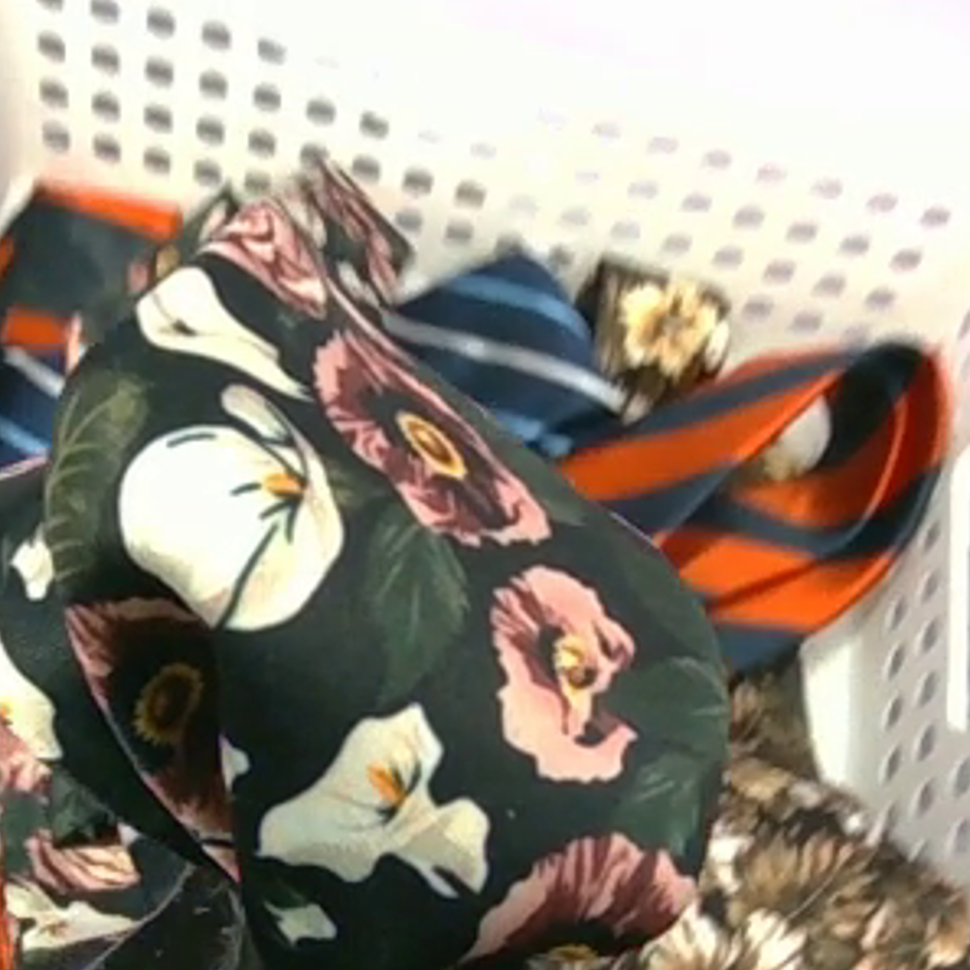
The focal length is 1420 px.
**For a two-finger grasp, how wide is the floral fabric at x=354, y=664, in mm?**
~49 mm.

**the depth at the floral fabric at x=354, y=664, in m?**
~0.088 m.

